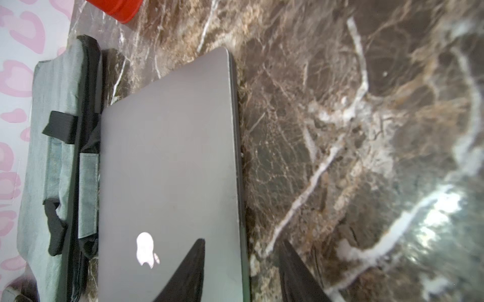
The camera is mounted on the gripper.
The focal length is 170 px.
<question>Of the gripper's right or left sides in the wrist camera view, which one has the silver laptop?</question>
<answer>Left</answer>
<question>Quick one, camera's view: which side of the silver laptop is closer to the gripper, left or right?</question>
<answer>Right</answer>
